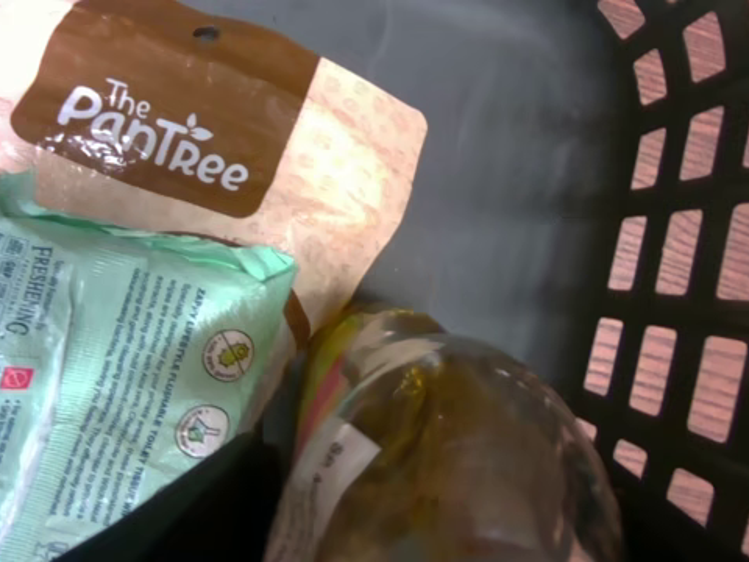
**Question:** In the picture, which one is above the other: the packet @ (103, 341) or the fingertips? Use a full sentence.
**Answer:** In the picture, the packet @ (103, 341) is above the fingertips.

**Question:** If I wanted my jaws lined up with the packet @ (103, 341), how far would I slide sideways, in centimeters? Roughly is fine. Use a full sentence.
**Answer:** Relative to the jaws, the side-to-side position of the packet @ (103, 341) is 7 centimeters to the left.

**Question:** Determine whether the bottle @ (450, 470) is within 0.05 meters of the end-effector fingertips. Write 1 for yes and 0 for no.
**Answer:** 1

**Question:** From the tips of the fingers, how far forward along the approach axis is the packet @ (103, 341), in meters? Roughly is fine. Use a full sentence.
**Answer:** The approach depth from the fingertips to the packet @ (103, 341) is about 0.03 meters.

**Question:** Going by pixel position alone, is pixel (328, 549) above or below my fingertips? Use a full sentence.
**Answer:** Pixel (328, 549) appears below the fingertips in the image.

